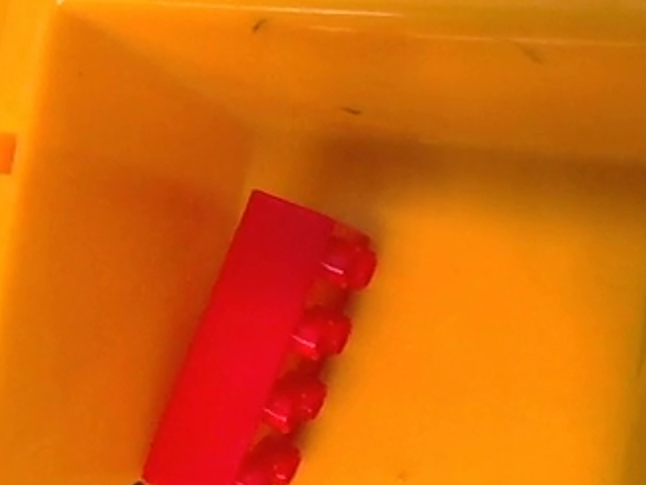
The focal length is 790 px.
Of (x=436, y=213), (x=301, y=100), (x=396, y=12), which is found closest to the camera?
(x=396, y=12)

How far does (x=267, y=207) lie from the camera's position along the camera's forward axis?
0.162 metres

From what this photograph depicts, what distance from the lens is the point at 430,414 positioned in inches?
6.99

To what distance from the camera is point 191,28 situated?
0.417ft

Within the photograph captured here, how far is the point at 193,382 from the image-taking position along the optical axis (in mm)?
163

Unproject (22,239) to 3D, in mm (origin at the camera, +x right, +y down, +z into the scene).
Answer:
(-47, 0, 126)

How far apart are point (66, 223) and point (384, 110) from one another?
64 millimetres

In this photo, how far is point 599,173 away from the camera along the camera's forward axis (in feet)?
0.559

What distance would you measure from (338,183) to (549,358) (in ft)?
0.210

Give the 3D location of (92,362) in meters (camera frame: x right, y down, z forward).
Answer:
(-0.041, 0.022, 0.145)

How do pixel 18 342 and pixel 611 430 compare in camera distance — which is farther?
pixel 611 430

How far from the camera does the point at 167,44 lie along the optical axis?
13.5 centimetres

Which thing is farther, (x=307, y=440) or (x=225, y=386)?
(x=307, y=440)

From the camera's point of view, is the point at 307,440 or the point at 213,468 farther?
the point at 307,440

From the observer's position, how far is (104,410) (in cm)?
14.9

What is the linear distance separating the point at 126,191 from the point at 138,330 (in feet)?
0.092

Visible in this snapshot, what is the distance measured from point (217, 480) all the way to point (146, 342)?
3.1 centimetres

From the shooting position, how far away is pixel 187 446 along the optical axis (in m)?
0.162

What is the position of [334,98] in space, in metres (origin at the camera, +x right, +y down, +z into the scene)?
(0.003, -0.028, 0.153)

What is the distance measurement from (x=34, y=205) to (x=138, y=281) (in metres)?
0.032

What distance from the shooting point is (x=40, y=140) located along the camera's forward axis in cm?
12.8

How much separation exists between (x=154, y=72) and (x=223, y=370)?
6.0cm

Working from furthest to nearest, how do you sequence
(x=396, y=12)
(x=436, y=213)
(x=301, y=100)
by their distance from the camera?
(x=436, y=213) → (x=301, y=100) → (x=396, y=12)
